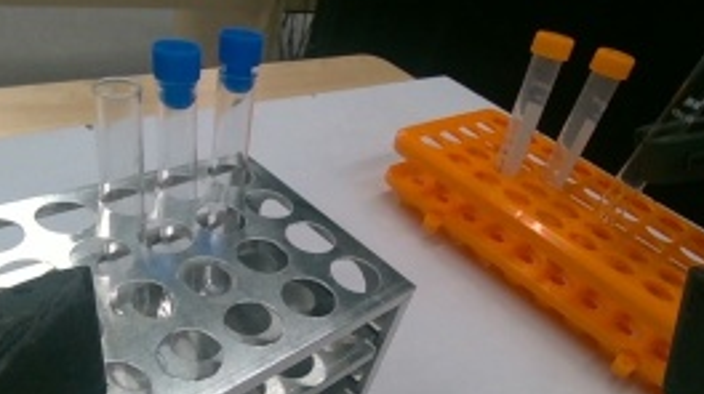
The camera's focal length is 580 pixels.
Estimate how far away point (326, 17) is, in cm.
140.7
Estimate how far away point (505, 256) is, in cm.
34.2
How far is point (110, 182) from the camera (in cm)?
20.1
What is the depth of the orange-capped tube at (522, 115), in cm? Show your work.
True size ≈ 7.9 cm
Edge pixels: (501, 167), (557, 34)
Size in the image = √((557 − 501)² + (167 − 34)²) = 144 px
Distance = focal length × true size / size in the image = 580 × 7.9 / 144 = 31.8 cm
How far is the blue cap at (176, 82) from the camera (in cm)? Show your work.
True size ≈ 2.1 cm
Edge pixels: (176, 41), (176, 107)
Size in the image = 107 − 41 = 66 px
Distance = focal length × true size / size in the image = 580 × 2.1 / 66 = 18.5 cm
